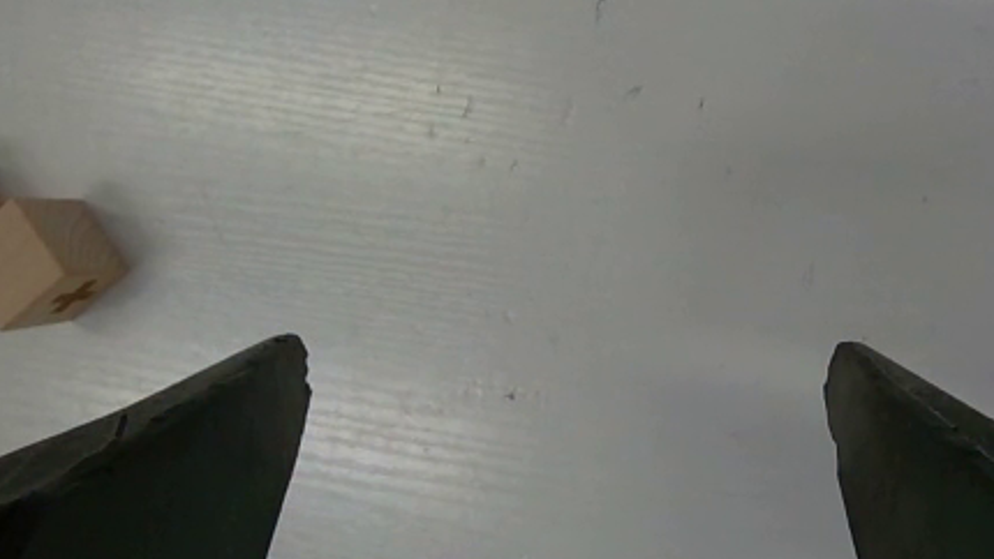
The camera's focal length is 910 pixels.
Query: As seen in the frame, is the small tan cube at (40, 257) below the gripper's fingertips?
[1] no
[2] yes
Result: [1] no
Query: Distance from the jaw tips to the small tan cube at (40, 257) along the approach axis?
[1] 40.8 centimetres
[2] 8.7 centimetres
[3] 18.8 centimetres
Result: [2] 8.7 centimetres
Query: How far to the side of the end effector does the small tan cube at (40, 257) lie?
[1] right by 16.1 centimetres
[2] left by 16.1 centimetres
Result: [2] left by 16.1 centimetres
